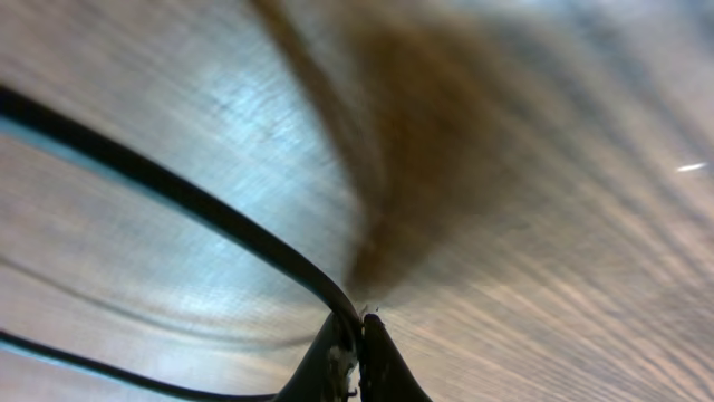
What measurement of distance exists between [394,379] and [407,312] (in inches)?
1.85

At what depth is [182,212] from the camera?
81 mm

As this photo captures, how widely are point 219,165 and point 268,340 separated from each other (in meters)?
0.073

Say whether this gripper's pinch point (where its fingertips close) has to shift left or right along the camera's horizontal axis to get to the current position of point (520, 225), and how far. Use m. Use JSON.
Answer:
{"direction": "right", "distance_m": 0.035}

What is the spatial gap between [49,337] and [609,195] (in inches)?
6.58

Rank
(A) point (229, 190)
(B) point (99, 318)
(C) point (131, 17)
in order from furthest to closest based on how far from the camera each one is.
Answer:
(B) point (99, 318) → (A) point (229, 190) → (C) point (131, 17)

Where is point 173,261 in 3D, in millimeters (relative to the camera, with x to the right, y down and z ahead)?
(-48, 16, 94)

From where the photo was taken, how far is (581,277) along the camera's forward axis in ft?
0.280

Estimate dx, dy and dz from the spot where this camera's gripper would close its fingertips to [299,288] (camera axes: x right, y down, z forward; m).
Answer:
(-0.015, -0.010, 0.004)

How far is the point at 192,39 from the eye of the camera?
5.6cm

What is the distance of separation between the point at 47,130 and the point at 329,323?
0.225 feet

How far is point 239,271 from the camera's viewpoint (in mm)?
96

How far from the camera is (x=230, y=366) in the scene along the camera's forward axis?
0.135 metres

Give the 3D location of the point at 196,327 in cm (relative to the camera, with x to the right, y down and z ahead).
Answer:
(-5.2, 4.1, 11.6)

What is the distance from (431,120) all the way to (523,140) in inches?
0.64

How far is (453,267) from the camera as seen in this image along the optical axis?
3.48 inches

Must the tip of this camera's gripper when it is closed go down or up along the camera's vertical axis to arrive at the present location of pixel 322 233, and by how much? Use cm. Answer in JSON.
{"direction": "up", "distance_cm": 2.6}

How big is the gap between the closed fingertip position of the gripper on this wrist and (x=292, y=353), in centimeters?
4.3

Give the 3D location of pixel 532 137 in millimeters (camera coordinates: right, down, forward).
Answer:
(29, -11, 60)

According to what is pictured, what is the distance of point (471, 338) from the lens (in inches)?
4.48

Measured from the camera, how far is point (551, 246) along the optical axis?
7.9 cm

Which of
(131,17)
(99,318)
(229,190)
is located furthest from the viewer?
(99,318)

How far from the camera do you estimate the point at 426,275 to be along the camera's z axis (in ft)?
0.301

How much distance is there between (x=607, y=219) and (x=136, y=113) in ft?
0.302

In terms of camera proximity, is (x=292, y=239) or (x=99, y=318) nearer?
(x=292, y=239)

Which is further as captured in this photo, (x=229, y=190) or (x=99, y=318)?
(x=99, y=318)

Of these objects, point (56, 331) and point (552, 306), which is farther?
point (56, 331)
